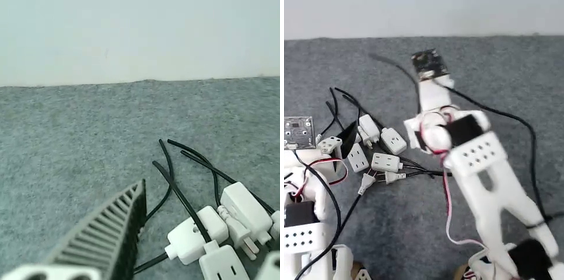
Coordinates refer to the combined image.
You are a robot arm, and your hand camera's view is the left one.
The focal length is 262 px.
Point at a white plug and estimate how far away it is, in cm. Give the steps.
Pixel: (245, 213)
Edge pixels: (238, 220), (260, 203)
Apparent size = sqrt((260 - 238)**2 + (220 - 203)**2) = 28 px
True size ~ 2.4 cm
Distance = focal length * true size / apparent size = 262 * 2.4 / 28 = 22.5 cm
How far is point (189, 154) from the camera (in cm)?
28.7
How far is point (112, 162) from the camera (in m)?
0.292
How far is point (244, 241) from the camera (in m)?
0.211
